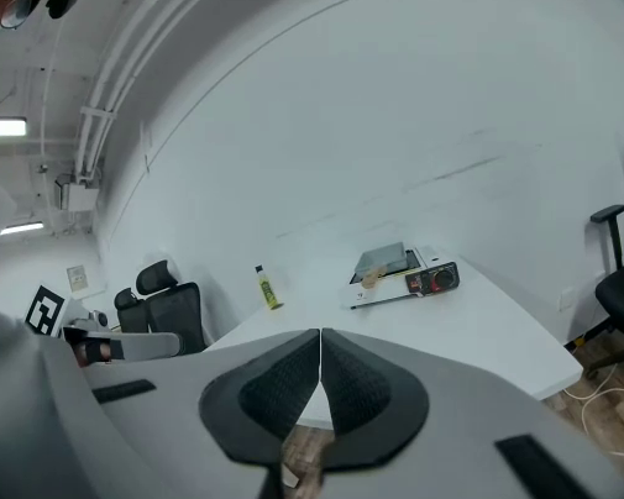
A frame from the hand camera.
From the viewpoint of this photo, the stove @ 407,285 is 476 mm away.
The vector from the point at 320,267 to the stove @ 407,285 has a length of 438 mm.
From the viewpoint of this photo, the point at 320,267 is 853 mm away.
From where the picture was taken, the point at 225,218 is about 1032 mm away.
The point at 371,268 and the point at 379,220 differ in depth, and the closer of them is the point at 371,268.
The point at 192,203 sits 1142 mm from the camera.
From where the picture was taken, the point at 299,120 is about 750 mm away.
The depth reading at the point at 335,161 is 730 mm.
